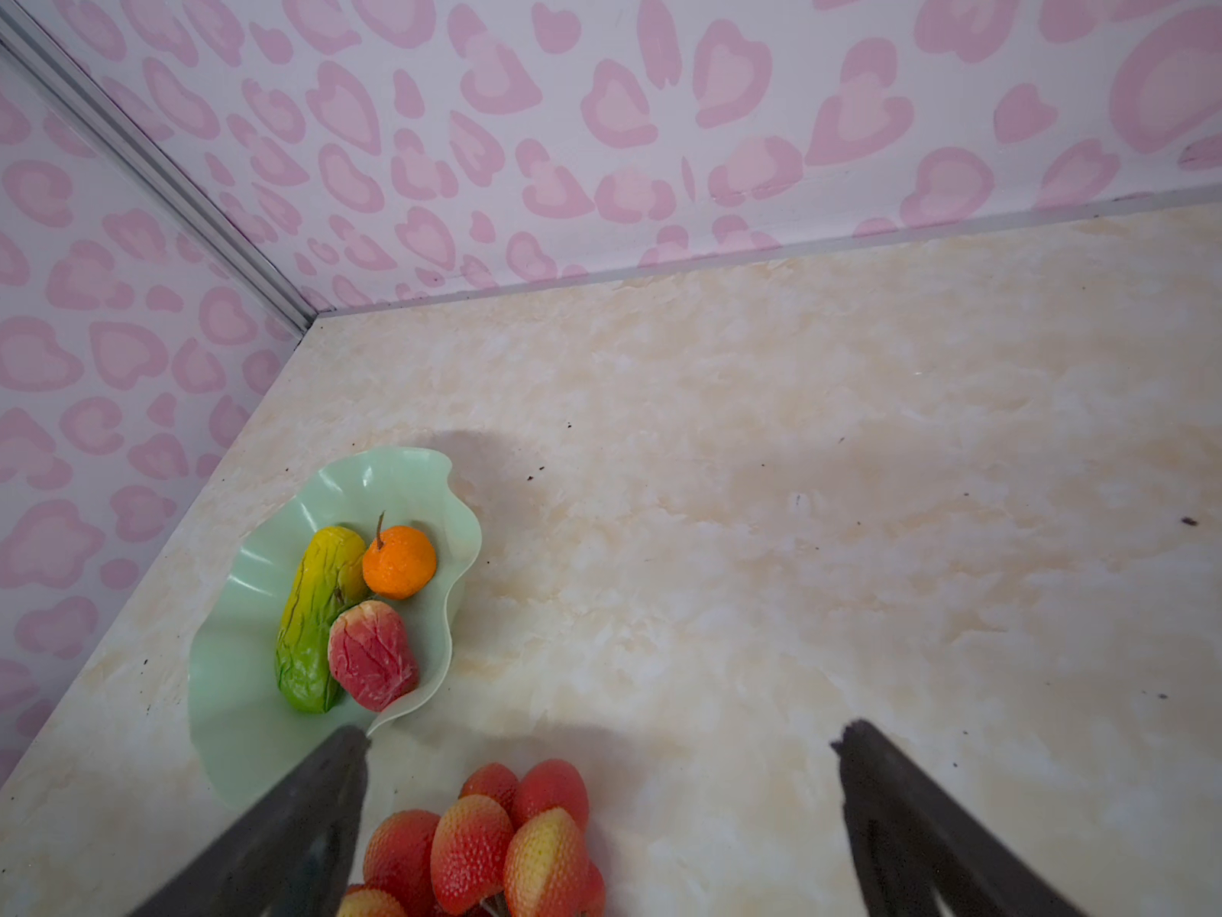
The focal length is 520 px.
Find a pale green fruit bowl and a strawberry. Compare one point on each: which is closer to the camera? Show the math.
Pale green fruit bowl: at (253, 737), depth ≈ 33.2 cm
Strawberry: at (473, 835), depth ≈ 22.5 cm
Depths: 22.5 < 33.2
Closer to the camera: strawberry
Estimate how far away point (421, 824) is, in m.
0.244
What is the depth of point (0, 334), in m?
0.513
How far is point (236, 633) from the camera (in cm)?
37.4
